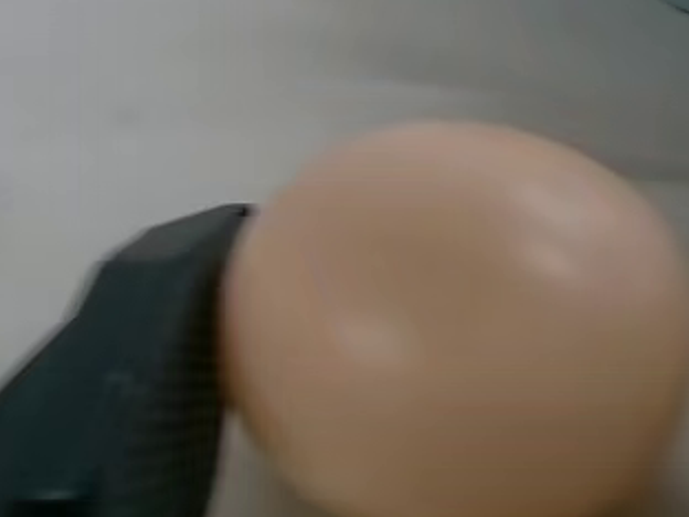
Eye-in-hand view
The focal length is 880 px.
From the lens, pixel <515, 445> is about seven centimetres away.
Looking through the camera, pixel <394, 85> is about fifteen centimetres away.
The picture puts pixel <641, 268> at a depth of eight centimetres.
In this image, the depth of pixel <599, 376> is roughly seven centimetres.
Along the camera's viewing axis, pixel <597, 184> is nine centimetres out.
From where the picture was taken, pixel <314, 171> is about nine centimetres away.
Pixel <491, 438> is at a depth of seven centimetres.
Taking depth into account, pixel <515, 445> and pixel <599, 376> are one centimetre apart.
